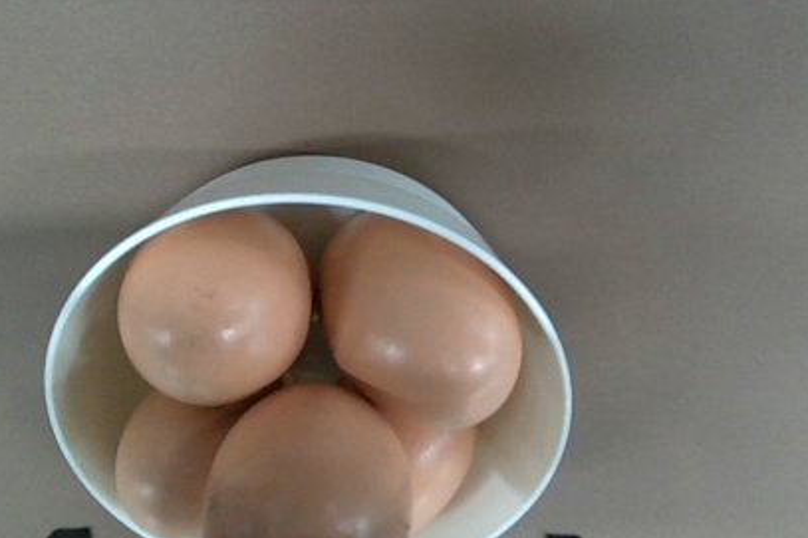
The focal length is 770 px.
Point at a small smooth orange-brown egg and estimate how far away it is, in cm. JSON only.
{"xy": [215, 292], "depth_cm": 15.4}
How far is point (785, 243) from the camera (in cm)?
20.2
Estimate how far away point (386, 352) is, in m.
0.162
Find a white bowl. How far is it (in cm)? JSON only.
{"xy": [312, 193], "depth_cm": 14.8}
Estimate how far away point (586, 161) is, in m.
0.190
